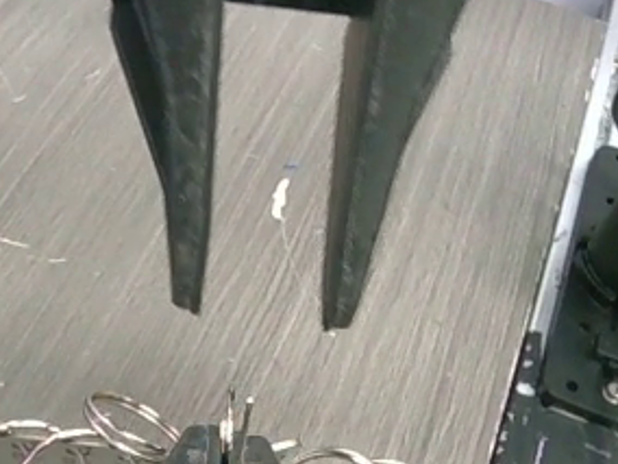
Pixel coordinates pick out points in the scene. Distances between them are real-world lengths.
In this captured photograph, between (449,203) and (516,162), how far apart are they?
0.208ft

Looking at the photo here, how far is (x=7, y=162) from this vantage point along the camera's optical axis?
476mm

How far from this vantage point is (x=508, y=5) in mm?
661

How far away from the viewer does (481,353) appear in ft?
1.473

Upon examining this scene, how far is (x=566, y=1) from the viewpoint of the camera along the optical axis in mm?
740

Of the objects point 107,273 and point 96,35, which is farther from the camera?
point 96,35

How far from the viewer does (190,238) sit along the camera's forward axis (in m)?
0.157

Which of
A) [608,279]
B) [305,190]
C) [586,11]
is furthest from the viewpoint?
[586,11]

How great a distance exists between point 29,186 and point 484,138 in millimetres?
281

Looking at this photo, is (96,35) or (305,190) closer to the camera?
(305,190)

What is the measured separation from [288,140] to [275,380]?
0.168 metres

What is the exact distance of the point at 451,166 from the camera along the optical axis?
0.537 m

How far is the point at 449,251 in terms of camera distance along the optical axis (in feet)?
1.612

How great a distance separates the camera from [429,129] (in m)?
0.556

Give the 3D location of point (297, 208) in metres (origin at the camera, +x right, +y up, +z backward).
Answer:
(-0.008, 0.013, -0.493)

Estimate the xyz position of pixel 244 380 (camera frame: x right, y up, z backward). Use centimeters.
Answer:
(-3.1, -7.2, -41.2)

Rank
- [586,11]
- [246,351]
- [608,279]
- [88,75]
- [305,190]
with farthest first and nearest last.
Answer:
1. [586,11]
2. [88,75]
3. [305,190]
4. [608,279]
5. [246,351]

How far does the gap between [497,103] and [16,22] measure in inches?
12.41

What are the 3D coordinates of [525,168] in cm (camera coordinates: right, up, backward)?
(13.2, 3.7, -54.8)

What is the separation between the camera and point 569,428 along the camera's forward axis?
427 mm

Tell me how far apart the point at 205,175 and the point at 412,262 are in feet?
1.104

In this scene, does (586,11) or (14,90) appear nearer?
(14,90)

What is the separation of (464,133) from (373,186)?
1.354ft
